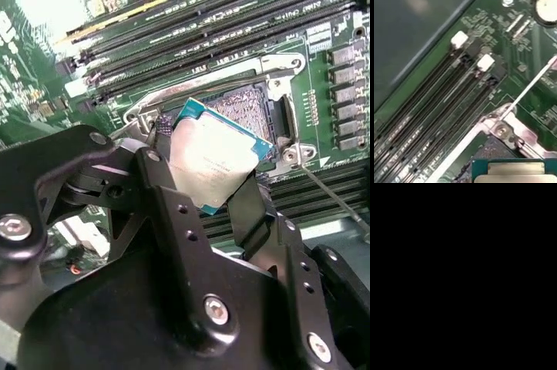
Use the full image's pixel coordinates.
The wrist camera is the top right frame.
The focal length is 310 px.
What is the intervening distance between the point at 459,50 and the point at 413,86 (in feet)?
0.12

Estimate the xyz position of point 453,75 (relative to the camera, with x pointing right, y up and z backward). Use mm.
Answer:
(-7, 10, -193)

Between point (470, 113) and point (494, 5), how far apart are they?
0.230ft

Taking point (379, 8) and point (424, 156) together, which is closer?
point (379, 8)

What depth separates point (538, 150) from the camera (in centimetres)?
18.2

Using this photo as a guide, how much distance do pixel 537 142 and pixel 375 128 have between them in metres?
0.10

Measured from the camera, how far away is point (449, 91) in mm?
194

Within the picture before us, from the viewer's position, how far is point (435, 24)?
181mm

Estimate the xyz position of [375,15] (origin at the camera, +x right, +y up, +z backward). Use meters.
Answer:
(-0.034, 0.029, -0.122)

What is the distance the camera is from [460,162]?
19.5cm

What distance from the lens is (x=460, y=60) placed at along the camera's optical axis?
186mm

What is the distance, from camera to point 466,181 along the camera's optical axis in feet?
0.63

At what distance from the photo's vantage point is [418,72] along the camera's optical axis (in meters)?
0.20

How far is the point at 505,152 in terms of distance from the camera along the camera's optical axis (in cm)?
18.9

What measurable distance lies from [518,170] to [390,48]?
0.09 meters

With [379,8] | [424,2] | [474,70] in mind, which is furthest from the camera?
[474,70]

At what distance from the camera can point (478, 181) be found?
0.507ft

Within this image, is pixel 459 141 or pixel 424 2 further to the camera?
pixel 459 141

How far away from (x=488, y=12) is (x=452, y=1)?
31 mm

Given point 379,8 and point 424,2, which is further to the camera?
point 424,2

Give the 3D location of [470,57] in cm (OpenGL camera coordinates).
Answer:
(0.3, 2.0, -18.2)

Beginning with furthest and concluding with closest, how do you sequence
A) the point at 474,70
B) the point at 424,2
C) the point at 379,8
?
1. the point at 474,70
2. the point at 424,2
3. the point at 379,8

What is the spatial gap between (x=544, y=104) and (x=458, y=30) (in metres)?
0.07
